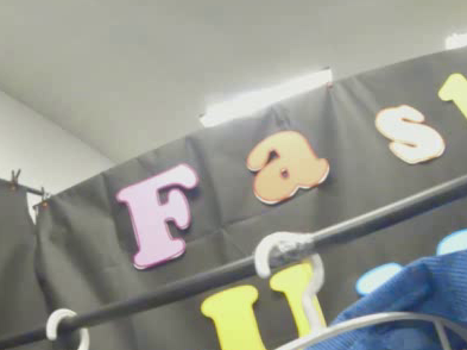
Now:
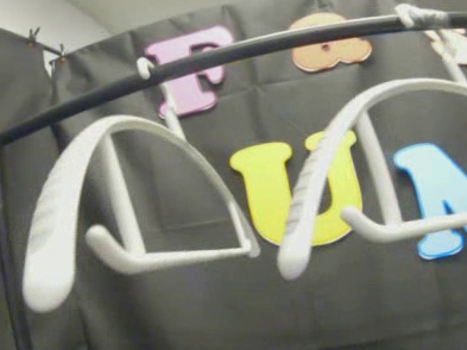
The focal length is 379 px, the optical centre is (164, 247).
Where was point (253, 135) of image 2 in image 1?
[222, 279]
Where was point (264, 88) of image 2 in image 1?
[228, 229]
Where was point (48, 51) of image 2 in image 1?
[31, 193]
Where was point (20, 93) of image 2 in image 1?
[6, 246]
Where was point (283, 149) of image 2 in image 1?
[250, 292]
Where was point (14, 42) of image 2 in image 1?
out of view
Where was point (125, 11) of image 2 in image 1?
[108, 132]
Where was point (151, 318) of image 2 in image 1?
out of view
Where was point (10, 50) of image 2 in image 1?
out of view
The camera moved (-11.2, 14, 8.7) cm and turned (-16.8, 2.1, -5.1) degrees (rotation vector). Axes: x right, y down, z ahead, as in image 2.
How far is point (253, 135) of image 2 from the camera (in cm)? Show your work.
In image 1: (222, 279)
Lens distortion: too large to triangulate
Depth by eye ≈ 95.1 cm
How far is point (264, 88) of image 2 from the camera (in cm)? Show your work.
In image 1: (228, 229)
Lens distortion: too large to triangulate
Depth by eye ≈ 94.3 cm
